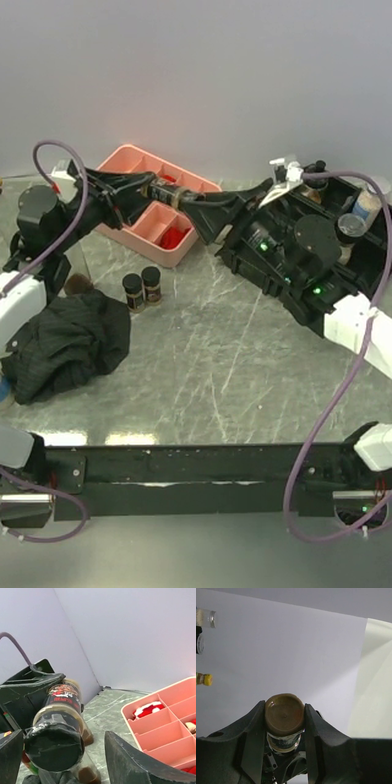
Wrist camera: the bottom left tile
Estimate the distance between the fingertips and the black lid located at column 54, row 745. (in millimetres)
around 17 mm
